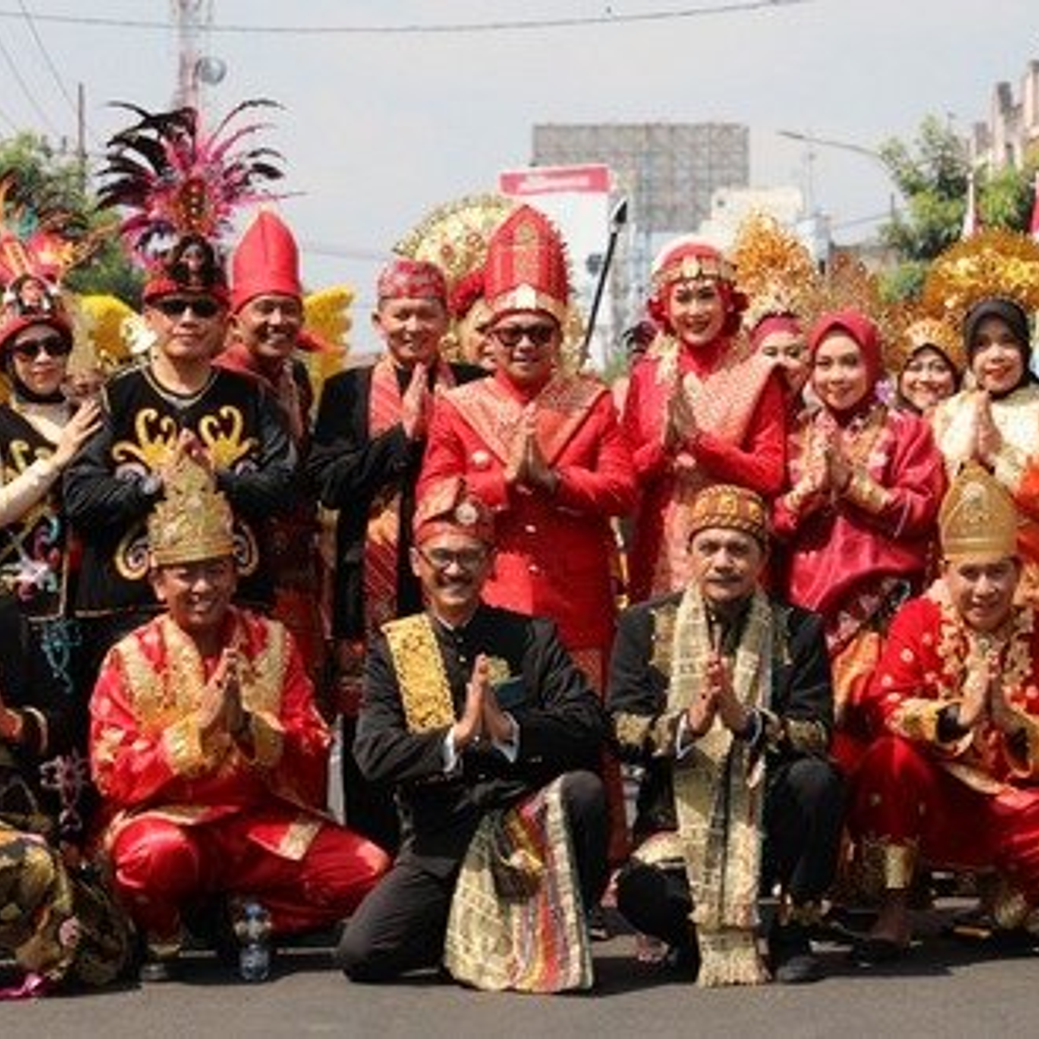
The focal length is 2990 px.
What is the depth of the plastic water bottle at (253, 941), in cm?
793.0
